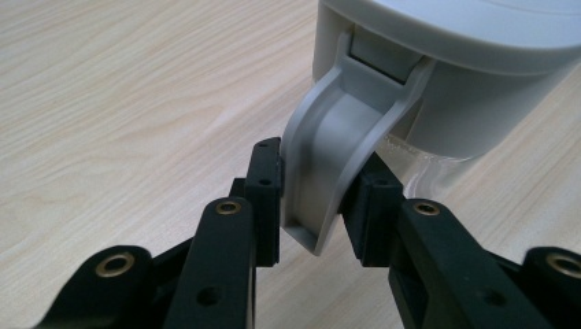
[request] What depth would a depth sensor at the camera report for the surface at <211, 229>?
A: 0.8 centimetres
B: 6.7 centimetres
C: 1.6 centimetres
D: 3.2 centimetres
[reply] B
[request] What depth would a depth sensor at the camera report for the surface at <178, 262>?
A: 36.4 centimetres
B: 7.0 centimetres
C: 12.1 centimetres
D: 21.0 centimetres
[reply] B
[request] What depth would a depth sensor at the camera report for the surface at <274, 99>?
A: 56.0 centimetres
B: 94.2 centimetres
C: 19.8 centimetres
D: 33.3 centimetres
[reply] C
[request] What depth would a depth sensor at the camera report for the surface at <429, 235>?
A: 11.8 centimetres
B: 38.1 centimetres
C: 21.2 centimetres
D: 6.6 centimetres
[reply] D
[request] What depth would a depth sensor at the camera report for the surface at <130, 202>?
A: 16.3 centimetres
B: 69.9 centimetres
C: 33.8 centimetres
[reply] A
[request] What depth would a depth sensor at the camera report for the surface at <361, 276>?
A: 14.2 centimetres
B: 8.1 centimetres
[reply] A
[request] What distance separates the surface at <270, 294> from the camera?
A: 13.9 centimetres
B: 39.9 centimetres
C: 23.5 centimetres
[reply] A
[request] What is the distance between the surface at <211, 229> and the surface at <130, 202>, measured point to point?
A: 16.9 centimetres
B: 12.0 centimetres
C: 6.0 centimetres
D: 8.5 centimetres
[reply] B
